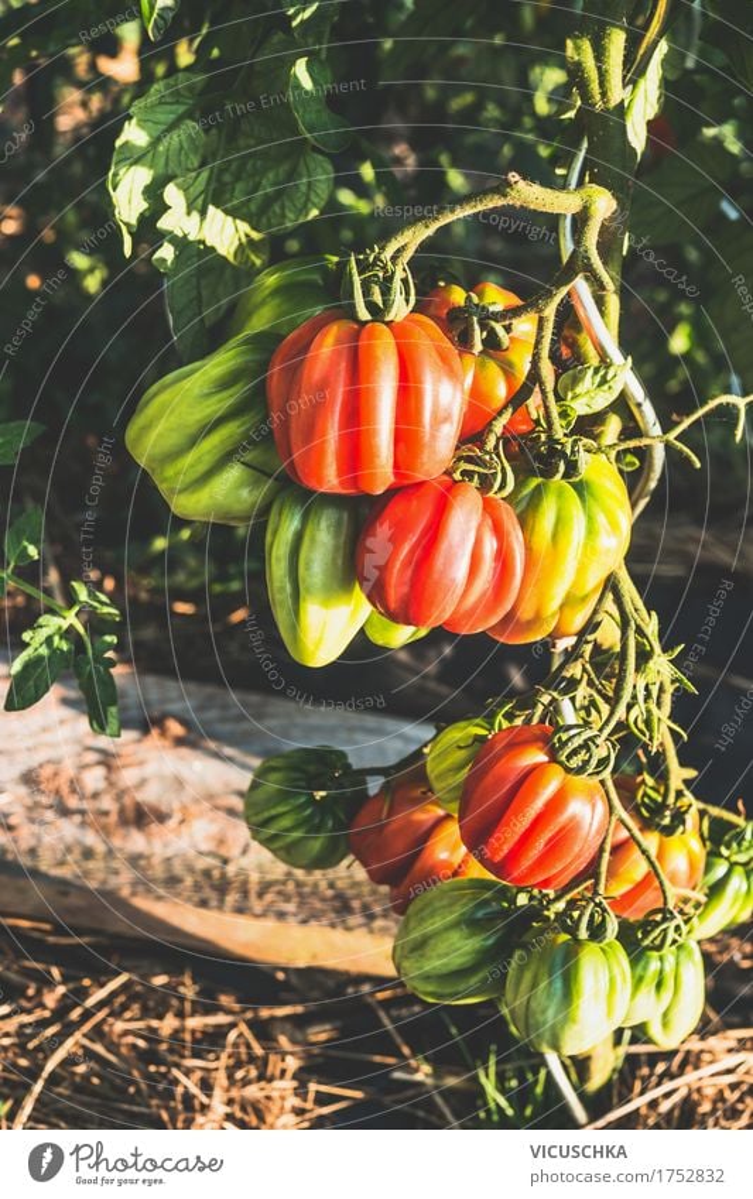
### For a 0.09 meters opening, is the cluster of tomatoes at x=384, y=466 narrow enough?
no

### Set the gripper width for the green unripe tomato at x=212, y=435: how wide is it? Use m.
0.077

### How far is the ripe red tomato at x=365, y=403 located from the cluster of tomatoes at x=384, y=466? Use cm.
2.8

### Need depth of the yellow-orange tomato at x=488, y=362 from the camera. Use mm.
803

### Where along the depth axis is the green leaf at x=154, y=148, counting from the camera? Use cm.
89.0

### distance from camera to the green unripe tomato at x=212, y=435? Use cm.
81.0

